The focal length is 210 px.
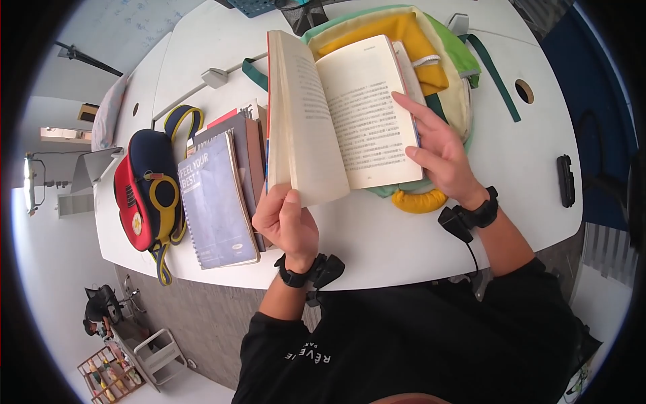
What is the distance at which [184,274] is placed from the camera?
0.455 metres

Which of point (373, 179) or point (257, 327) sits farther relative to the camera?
point (257, 327)

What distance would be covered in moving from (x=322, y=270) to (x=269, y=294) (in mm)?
121

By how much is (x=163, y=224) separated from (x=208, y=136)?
264 mm

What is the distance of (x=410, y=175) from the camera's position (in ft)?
0.820

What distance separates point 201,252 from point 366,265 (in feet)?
0.944

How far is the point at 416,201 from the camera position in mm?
282

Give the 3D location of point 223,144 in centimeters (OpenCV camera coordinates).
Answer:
(-16.3, -8.7, 27.6)

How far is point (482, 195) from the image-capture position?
21.4cm

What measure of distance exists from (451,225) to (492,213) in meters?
0.066

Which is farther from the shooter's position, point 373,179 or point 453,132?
point 373,179

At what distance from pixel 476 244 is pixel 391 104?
0.883 ft

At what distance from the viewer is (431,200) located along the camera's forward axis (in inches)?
11.08

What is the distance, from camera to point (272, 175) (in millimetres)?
220

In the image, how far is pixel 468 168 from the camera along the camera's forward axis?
0.666ft

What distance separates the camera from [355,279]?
33.2 cm

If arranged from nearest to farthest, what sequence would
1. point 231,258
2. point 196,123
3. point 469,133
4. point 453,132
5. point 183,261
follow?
point 453,132 → point 469,133 → point 231,258 → point 196,123 → point 183,261

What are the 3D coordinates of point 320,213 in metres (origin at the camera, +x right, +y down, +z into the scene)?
(-0.017, 0.020, 0.351)

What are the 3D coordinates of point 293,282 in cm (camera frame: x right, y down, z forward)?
(-5.3, 11.6, 27.7)

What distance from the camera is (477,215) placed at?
0.236m

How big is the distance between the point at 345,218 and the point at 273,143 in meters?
0.185

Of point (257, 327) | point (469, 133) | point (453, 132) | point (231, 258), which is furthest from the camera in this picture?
point (257, 327)
